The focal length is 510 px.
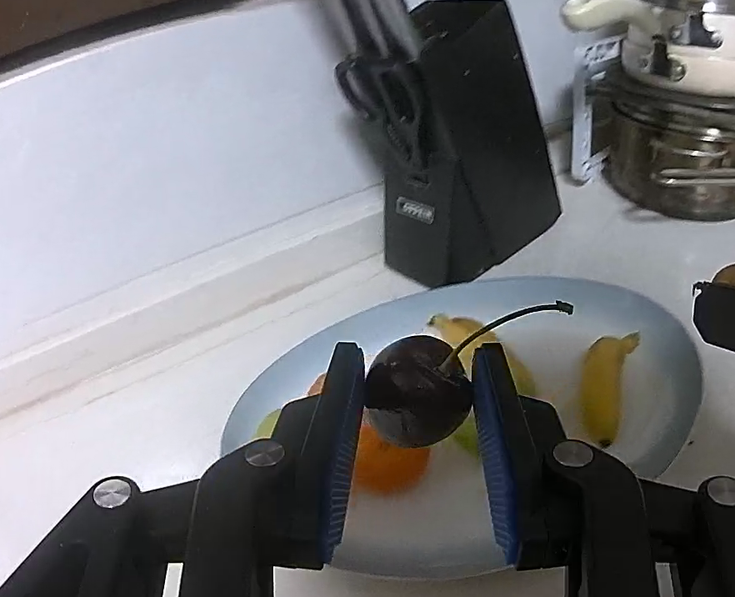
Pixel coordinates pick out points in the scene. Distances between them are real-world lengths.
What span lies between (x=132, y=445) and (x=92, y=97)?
25.1 centimetres

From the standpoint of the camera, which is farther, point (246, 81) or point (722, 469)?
point (246, 81)

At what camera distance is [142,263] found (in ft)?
1.297

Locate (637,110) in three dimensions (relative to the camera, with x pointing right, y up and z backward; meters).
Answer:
(0.280, 0.190, -0.451)

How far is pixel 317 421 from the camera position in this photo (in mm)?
95

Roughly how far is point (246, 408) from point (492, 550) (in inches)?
6.82

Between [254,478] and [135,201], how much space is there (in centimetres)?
34.9

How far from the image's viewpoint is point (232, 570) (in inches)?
2.37

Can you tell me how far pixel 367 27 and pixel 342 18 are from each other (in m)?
0.030

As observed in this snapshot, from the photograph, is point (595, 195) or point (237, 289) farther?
point (595, 195)

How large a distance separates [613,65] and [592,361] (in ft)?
1.283

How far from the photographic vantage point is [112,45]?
1.002 ft

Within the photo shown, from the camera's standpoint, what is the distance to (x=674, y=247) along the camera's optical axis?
0.428 meters

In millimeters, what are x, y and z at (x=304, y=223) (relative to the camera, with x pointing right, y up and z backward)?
(-57, 67, -454)

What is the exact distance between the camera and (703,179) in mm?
386

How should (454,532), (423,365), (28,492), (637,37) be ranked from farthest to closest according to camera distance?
(637,37)
(28,492)
(454,532)
(423,365)

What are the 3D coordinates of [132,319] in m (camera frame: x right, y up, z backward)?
(-0.196, -0.022, -0.397)

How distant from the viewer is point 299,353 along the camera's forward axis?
14.11 inches

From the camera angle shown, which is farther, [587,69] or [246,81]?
[587,69]

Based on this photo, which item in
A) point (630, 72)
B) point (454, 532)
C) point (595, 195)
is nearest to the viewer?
point (454, 532)

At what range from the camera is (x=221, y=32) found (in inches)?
13.42

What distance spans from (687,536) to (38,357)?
0.442 metres

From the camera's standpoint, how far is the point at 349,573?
8.60 inches
